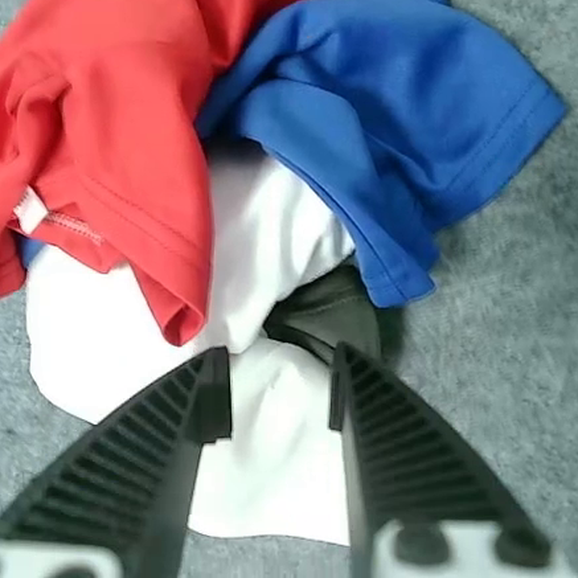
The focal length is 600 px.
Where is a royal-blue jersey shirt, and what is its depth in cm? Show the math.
Location: (400, 115)
Edge pixels: (278, 13), (482, 207)
Apparent size = √((482 - 278)² + (207 - 13)²) = 282 px
Physical size ≈ 11.5 cm
Depth = focal length · physical size / apparent size = 600 · 11.5 / 282 = 24.5 cm
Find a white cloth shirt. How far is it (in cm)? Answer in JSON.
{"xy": [109, 340], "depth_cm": 24.5}
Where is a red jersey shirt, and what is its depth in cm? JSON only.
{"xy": [95, 102], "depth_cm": 20.1}
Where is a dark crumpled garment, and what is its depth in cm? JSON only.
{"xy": [336, 320], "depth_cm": 24.6}
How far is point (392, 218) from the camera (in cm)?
22.6
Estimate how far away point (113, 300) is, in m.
0.241
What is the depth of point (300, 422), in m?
0.246
